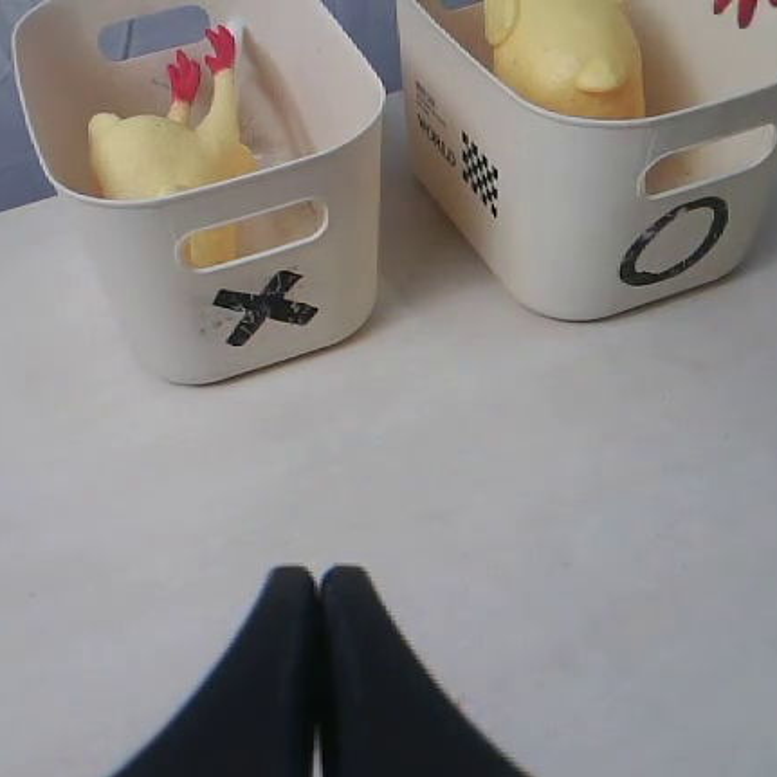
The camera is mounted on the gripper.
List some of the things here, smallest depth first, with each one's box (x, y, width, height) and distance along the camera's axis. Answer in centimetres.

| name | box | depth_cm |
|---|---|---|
| yellow rubber chicken | [88, 25, 170, 242] | 48.8 |
| yellow rubber chicken | [483, 0, 162, 119] | 49.1 |
| white plastic bin | [13, 0, 371, 384] | 58.2 |

